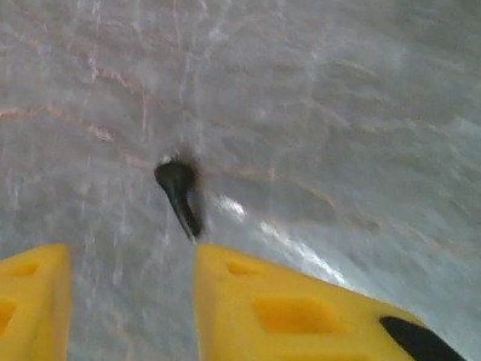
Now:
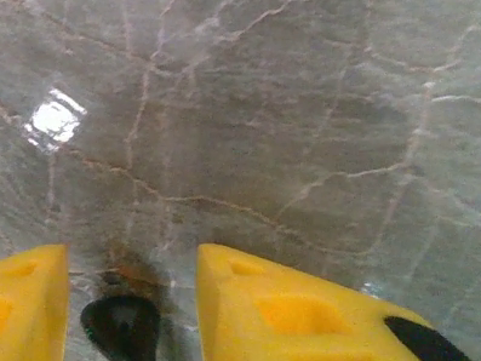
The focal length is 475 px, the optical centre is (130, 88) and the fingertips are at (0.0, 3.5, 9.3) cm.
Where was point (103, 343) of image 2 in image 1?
[165, 184]
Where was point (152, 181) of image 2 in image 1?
[192, 113]
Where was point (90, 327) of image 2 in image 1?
[159, 176]
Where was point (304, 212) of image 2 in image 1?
[264, 125]
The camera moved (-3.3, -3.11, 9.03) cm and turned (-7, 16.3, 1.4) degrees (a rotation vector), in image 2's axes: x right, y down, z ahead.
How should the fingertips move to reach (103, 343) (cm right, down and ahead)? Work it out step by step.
Same point in image 1: (165, 184)
Lens distortion: small
Without the rotation = (165, 184) rotated by (7, -16.3, -1.4) degrees = (30, 126)
Disparity in y = 126 - 343 = -217 px
Pixels from centre = 126 - 88 = 38 px
Depth = (focal length * move down - pixels from centre * move ahead) / disparity = (475 * (-3.11) - 38 * 9.03) / (-217) = (-1477.25 - 343.14) / (-217) = -1820.39 / (-217) = 8.4 cm
Right of the camera = (x - centre x) * depth / focal length = (103 - 130) * 8.4 / 475 = -0.5 cm
Down from the camera = (y - centre y) * depth / focal length = (343 - 88) * 8.4 / 475 = 4.5 cm
From the fingertips = (right, down, depth) - fingertips = (-0.5, 4.5, 8.4) - (0.0, 3.5, 9.3) = (-0.5, 1.0, -0.9) cm
Between the fingers? yes
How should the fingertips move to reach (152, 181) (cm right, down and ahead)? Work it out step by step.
Same point in image 1: (192, 113)
Lens distortion: small
Without the rotation = (192, 113) rotated by (7, -16.3, -1.4) degrees = (56, 55)
Disparity in y = 55 - 181 = -126 px
Pixels from centre = 55 - 88 = -33 px
Depth = (focal length * move down - pixels from centre * move ahead) / disparity = (475 * (-3.11) - (-33) * 9.03) / (-126) = (-1477.25 - (-297.99)) / (-126) = -1179.26 / (-126) = 9.4 cm
Right of the camera = (x - centre x) * depth / focal length = (152 - 130) * 9.4 / 475 = 0.4 cm
Down from the camera = (y - centre y) * depth / focal length = (181 - 88) * 9.4 / 475 = 1.8 cm
From the fingertips = (right, down, depth) - fingertips = (0.4, 1.8, 9.4) - (0.0, 3.5, 9.3) = (0.4, -1.7, 0.1) cm
Between the fingers? maybe
